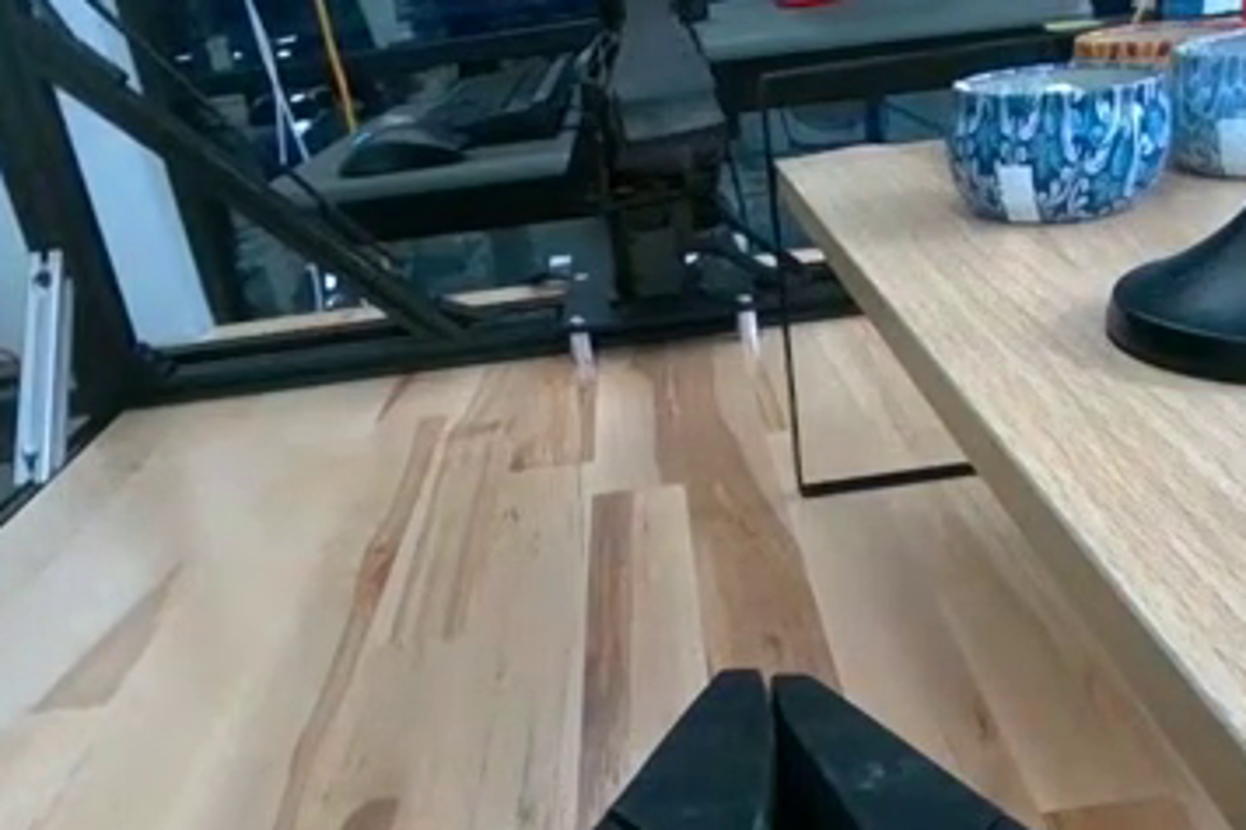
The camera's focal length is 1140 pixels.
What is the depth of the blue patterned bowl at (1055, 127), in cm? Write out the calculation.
Actual size: about 6.2 cm
Edge pixels: (950, 143), (1167, 143)
Apparent size = 1167 - 950 = 217 px
Depth = focal length * actual size / apparent size = 1140 * 6.2 / 217 = 32.6 cm
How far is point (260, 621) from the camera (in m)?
0.47
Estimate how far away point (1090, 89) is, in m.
0.31
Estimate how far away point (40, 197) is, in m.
0.69
